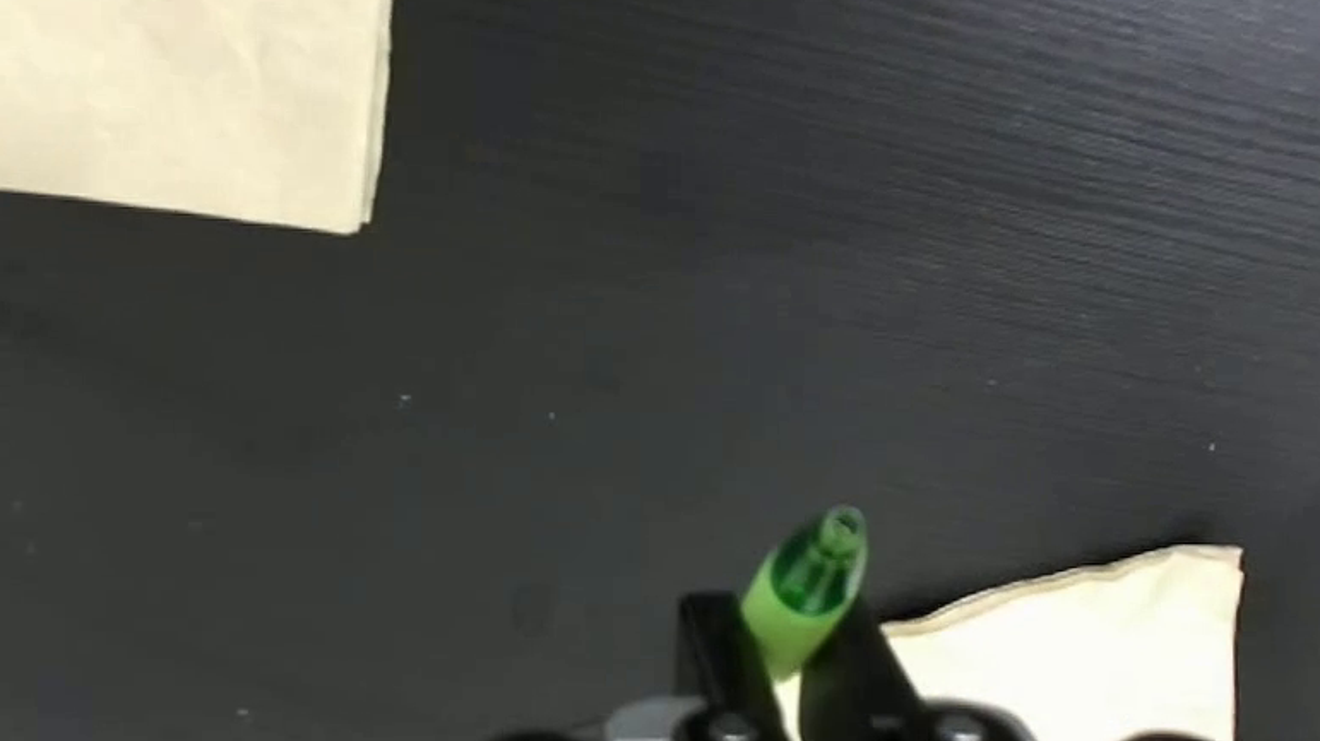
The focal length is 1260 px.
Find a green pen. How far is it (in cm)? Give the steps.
Position in the image: (803, 592)
Edges: (766, 556), (844, 617)
Size in the image = sqrt((844 - 766)^2 + (617 - 556)^2) = 99 px
Real size ≈ 1.2 cm
Depth = focal length * real size / size in the image = 1260 * 1.2 / 99 = 15.3 cm
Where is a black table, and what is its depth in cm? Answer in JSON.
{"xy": [88, 521], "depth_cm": 31.9}
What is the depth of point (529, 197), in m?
0.276
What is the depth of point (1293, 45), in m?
0.271
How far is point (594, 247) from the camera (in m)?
0.285
